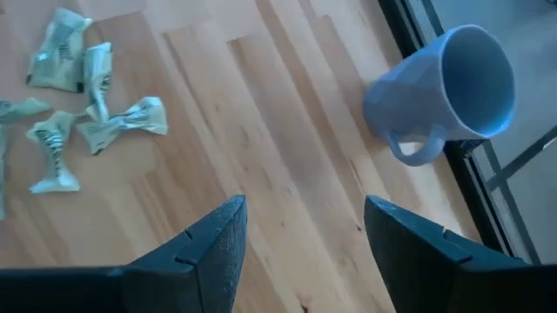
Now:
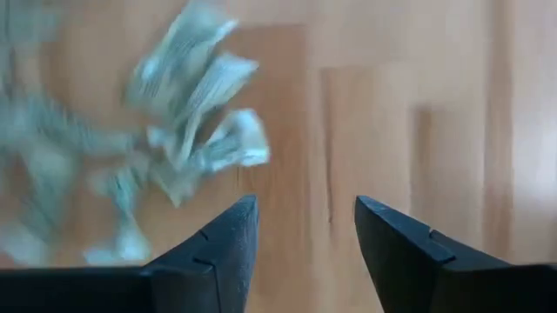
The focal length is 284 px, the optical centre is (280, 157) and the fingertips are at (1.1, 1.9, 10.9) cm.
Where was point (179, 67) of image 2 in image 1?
[65, 51]
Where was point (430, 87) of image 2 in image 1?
[233, 28]
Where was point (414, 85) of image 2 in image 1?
[222, 30]
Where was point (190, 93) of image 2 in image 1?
[82, 69]
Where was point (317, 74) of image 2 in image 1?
[160, 36]
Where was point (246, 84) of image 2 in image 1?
[114, 54]
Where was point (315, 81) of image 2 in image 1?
[160, 41]
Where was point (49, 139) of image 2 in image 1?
out of view
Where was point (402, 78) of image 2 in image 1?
[214, 27]
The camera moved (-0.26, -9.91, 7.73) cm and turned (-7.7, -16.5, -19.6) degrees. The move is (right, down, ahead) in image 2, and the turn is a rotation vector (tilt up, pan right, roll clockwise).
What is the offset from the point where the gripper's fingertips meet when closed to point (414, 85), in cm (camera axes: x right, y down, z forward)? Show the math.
In image 1: (222, 30)
Lens distortion: small
With the camera's turn undone = (222, 30) rotated by (7.7, 16.5, 19.6) degrees = (358, -18)
Parallax in y = -18 - 85 = -103 px
Pixels from centre = -18 - 157 = -175 px
Depth = (focal length * move down - pixels from centre * move ahead) / parallax = (284 * (-9.91) - (-175) * 7.73) / (-103) = (-2814.44 - (-1352.75)) / (-103) = -1461.69 / (-103) = 14.2 cm
Right of the camera = (x - centre x) * depth / focal length = (414 - 280) * 14.2 / 284 = 6.7 cm
Down from the camera = (y - centre y) * depth / focal length = (85 - 157) * 14.2 / 284 = -3.6 cm
From the fingertips = (right, down, depth) - fingertips = (6.7, -3.6, 14.2) - (1.1, 1.9, 10.9) = (5.6, -5.5, 3.3) cm
Is that point where the fingertips would close? no
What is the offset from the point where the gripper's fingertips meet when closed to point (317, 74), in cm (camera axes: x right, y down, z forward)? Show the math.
In image 1: (160, 36)
Lens distortion: small
With the camera's turn undone = (160, 36) rotated by (7.7, 16.5, 19.6) degrees = (295, -24)
Parallax in y = -24 - 74 = -98 px
Pixels from centre = -24 - 157 = -181 px
Depth = (focal length * move down - pixels from centre * move ahead) / parallax = (284 * (-9.91) - (-181) * 7.73) / (-98) = (-2814.44 - (-1399.13)) / (-98) = -1415.31 / (-98) = 14.4 cm
Right of the camera = (x - centre x) * depth / focal length = (317 - 280) * 14.4 / 284 = 1.9 cm
Down from the camera = (y - centre y) * depth / focal length = (74 - 157) * 14.4 / 284 = -4.2 cm
From the fingertips = (right, down, depth) - fingertips = (1.9, -4.2, 14.4) - (1.1, 1.9, 10.9) = (0.8, -6.1, 3.5) cm
Is that point where the fingertips would close? no
